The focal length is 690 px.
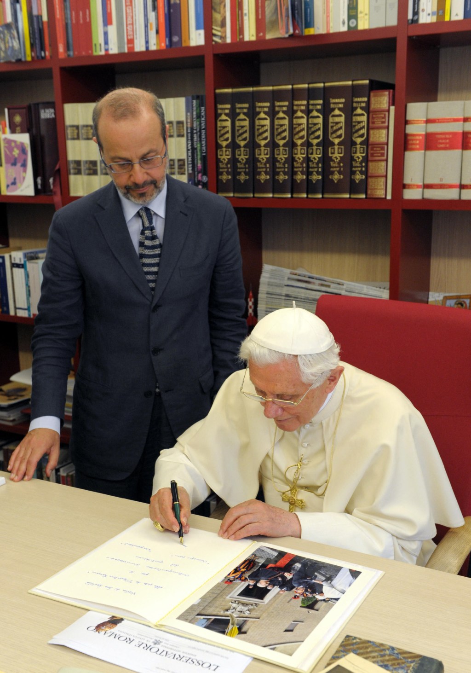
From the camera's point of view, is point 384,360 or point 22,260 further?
point 22,260

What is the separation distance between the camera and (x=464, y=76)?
2428 millimetres

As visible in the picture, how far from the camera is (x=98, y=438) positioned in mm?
2145

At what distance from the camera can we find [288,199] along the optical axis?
8.18ft

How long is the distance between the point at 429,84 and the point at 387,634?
1.94 meters

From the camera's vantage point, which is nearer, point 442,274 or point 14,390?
point 442,274

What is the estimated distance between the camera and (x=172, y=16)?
2545mm

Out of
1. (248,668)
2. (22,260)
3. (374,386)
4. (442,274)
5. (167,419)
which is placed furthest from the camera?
(22,260)

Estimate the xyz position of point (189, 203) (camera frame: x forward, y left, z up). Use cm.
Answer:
(211, 14, 40)

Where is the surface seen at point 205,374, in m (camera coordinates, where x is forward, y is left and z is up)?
(2.16, 0.09, -0.12)

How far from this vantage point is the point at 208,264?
2.10 metres

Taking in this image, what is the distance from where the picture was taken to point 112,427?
2.13m

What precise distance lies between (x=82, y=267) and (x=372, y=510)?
3.55 ft

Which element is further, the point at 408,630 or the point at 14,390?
the point at 14,390

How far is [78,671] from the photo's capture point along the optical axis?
960mm

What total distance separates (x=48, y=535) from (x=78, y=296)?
871mm

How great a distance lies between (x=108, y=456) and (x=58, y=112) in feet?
5.00

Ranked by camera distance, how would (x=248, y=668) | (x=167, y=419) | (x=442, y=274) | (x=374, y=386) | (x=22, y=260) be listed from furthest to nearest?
(x=22, y=260) → (x=442, y=274) → (x=167, y=419) → (x=374, y=386) → (x=248, y=668)

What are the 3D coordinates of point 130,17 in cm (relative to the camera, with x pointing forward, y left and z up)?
(263, 40, 121)

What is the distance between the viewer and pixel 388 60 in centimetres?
254

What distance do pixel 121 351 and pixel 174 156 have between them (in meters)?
0.96

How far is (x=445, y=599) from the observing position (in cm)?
116

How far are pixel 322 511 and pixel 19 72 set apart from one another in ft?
7.94
